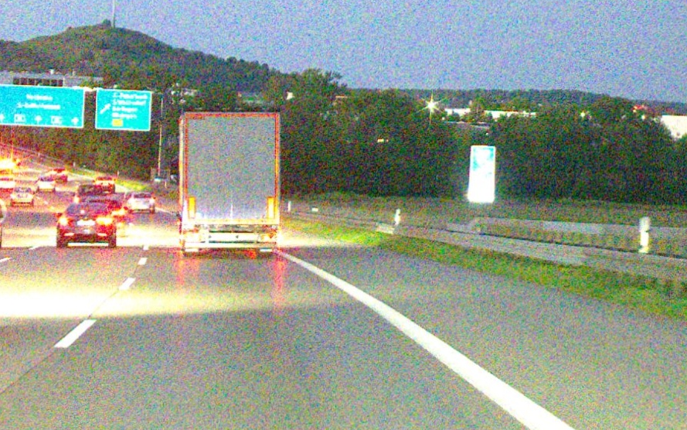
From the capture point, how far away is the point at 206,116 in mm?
67250

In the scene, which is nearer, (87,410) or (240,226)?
(87,410)

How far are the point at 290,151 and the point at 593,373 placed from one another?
1765 inches

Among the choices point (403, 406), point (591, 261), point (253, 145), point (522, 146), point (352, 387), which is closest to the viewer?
point (403, 406)

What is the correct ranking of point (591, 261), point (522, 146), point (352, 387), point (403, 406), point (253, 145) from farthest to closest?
1. point (522, 146)
2. point (253, 145)
3. point (591, 261)
4. point (352, 387)
5. point (403, 406)

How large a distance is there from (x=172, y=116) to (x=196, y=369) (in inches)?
1756

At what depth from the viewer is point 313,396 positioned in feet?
66.8

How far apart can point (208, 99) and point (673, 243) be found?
29.4 metres

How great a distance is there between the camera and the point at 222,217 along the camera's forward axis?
6764 cm

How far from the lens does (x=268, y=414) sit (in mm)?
18650

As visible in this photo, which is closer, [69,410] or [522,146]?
[69,410]

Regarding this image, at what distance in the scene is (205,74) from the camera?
67565 mm

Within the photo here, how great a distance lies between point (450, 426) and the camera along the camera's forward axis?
1779 cm

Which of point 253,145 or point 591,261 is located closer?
point 591,261

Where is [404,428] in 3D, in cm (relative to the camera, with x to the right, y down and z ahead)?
(41, 140, 1751)

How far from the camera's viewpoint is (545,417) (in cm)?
1853

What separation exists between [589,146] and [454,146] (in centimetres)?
376

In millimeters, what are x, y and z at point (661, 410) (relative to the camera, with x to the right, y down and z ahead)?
(2313, 1407, 19272)

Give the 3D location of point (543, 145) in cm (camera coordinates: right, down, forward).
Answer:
(557, -192, 7377)

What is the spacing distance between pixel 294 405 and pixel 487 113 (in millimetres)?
54551

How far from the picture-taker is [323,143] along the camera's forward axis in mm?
67896

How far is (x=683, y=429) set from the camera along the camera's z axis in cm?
1757

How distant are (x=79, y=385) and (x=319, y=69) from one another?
46561 millimetres
